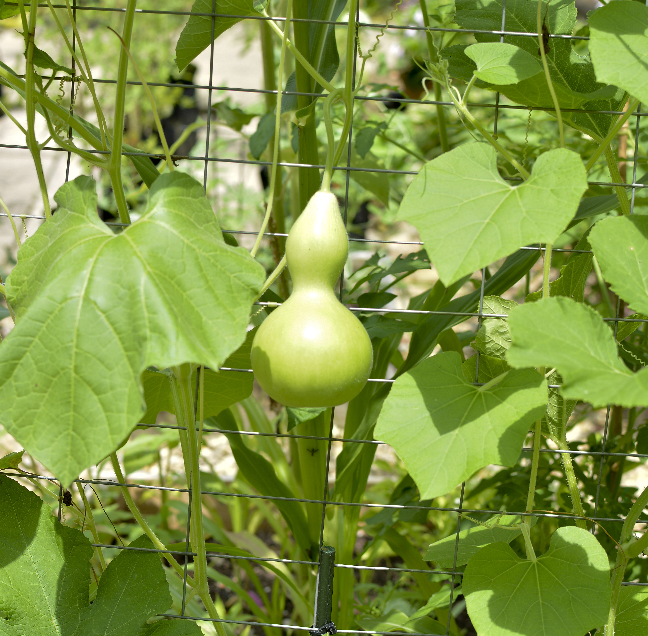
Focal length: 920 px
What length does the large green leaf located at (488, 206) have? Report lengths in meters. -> 0.146 m
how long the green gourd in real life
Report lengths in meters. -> 0.174 m
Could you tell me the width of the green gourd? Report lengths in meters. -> 0.076 m
